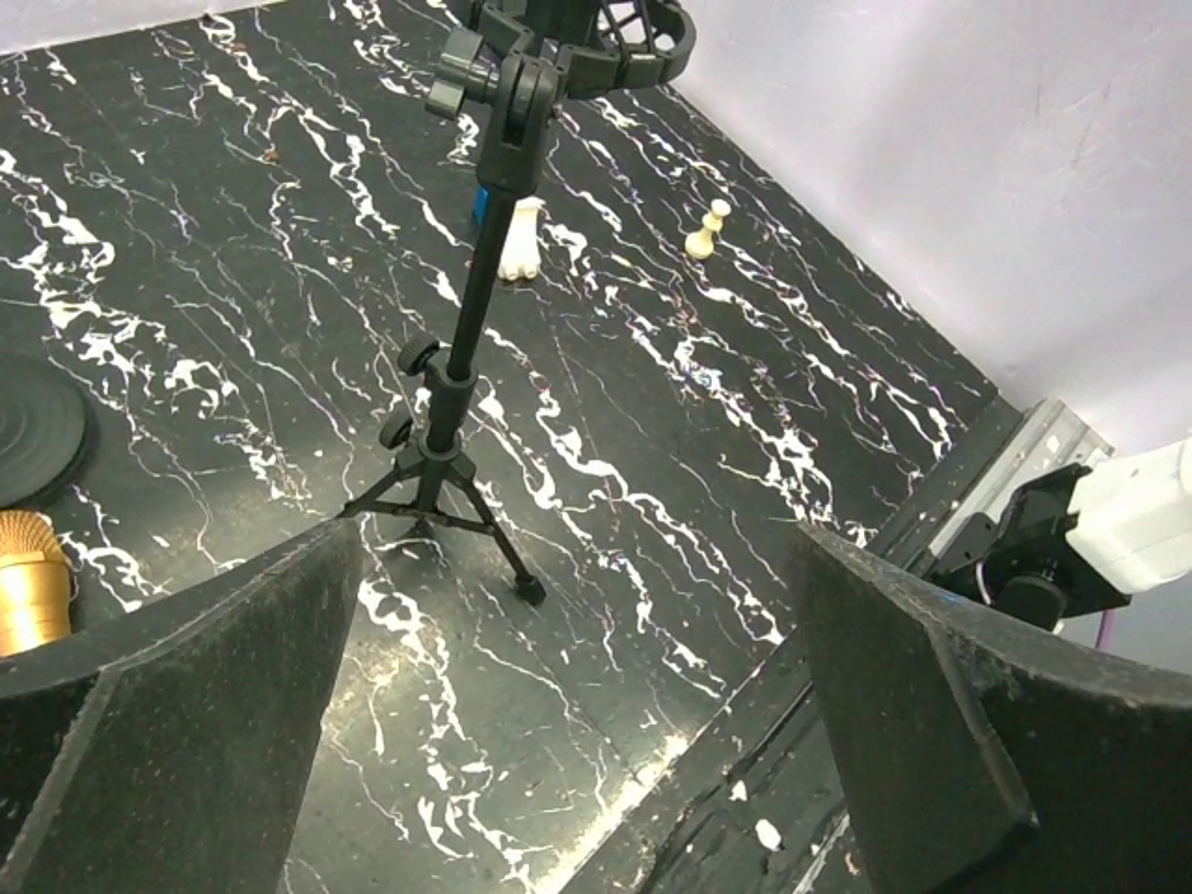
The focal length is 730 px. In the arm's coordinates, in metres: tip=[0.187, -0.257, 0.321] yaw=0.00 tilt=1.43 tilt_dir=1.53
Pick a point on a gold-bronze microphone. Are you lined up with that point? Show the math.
Gold-bronze microphone: pixel (34, 572)
Spot straight below the gripper: (412, 764)
Gap right in the picture ≈ -0.197 m
Gap up in the picture ≈ 0.071 m
Picture right, in the arm's axes = (cos(yaw), sin(yaw)) = (cos(0.00), sin(0.00)) = (1.000, 0.000)
Picture up, in the arm's axes = (-sin(yaw), cos(yaw)) = (0.000, 1.000)
Move = gap right * picture right + gap up * picture up = -0.197 * (1.000, 0.000) + 0.071 * (0.000, 1.000) = (-0.197, 0.071) m
Goal = tip + move = (0.187, -0.257) + (-0.197, 0.071) = (-0.010, -0.186) m
Distance to move = sqrt((-0.197)^2 + 0.071^2) = 0.209 m
Lined up (within 0.02 m)? 0.209 >= 0.02, so no
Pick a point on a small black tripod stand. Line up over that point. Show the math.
Small black tripod stand: pixel (524, 92)
Spot straight below the gripper: (412, 764)
Gap right in the picture ≈ -0.019 m, after correcting for the viewing angle (in raw pixels, the point is right of the landing spot)
Gap up in the picture ≈ 0.131 m
Picture right, in the arm's axes = (cos(yaw), sin(yaw)) = (cos(0.00), sin(0.00)) = (1.000, 0.000)
Picture up, in the arm's axes = (-sin(yaw), cos(yaw)) = (0.000, 1.000)
Move = gap right * picture right + gap up * picture up = -0.019 * (1.000, 0.000) + 0.131 * (0.000, 1.000) = (-0.019, 0.131) m
Goal = tip + move = (0.187, -0.257) + (-0.019, 0.131) = (0.168, -0.126) m
Distance to move = sqrt((-0.019)^2 + 0.131^2) = 0.132 m
Lined up before moving (within 0.02 m)? 0.132 >= 0.02, so no
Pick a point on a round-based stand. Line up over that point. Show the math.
Round-based stand: pixel (47, 427)
Spot straight below the gripper: (412, 764)
Gap right in the picture ≈ -0.230 m
Gap up in the picture ≈ 0.165 m
Picture right, in the arm's axes = (cos(yaw), sin(yaw)) = (cos(0.00), sin(0.00)) = (1.000, 0.000)
Picture up, in the arm's axes = (-sin(yaw), cos(yaw)) = (0.000, 1.000)
Move = gap right * picture right + gap up * picture up = -0.230 * (1.000, 0.000) + 0.165 * (0.000, 1.000) = (-0.230, 0.165) m
Goal = tip + move = (0.187, -0.257) + (-0.230, 0.165) = (-0.043, -0.092) m
Distance to move = sqrt((-0.230)^2 + 0.165^2) = 0.283 m
Lined up before moving (within 0.02 m)? 0.283 >= 0.02, so no
